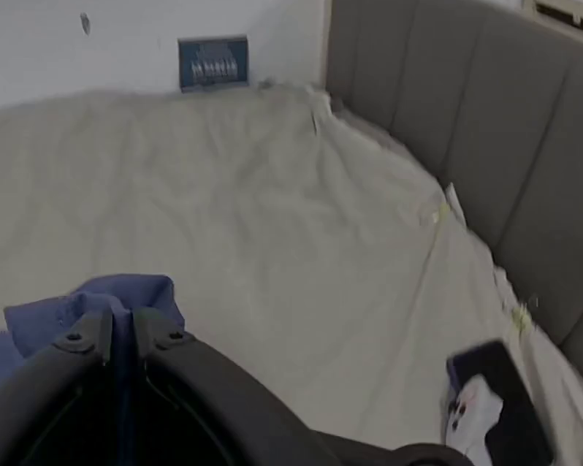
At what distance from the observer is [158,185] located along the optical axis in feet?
1.99

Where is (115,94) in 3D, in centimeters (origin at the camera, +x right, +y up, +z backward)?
(-40.6, 32.3, -87.1)

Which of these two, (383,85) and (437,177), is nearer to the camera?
(437,177)

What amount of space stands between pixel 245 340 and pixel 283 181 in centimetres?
28.7

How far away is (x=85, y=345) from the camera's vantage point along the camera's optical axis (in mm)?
85

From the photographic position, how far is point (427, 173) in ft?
2.06

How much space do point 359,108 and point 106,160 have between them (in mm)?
510

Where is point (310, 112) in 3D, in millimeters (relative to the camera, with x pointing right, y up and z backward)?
(44, 238, -827)

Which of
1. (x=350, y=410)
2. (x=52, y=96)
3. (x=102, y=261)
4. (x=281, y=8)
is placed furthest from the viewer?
(x=281, y=8)

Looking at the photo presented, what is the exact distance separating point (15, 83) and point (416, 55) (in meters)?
0.89

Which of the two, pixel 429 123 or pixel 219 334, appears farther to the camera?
pixel 429 123

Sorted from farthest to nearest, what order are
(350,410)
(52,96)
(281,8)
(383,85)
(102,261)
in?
(281,8) > (52,96) > (383,85) > (102,261) > (350,410)

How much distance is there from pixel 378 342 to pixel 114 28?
843 millimetres

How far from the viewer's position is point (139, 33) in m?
0.84

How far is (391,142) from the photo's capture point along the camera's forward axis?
0.70 m

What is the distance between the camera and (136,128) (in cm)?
74.0

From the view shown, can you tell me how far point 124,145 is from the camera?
2.259 ft

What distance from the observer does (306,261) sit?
52.3 cm

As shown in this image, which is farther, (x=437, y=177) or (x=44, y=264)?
(x=437, y=177)

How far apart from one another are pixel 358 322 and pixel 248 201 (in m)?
0.24

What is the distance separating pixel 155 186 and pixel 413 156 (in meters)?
0.41

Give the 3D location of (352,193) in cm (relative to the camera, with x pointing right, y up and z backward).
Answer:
(9.2, 5.6, -63.2)

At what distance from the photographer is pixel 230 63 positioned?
3.188 feet
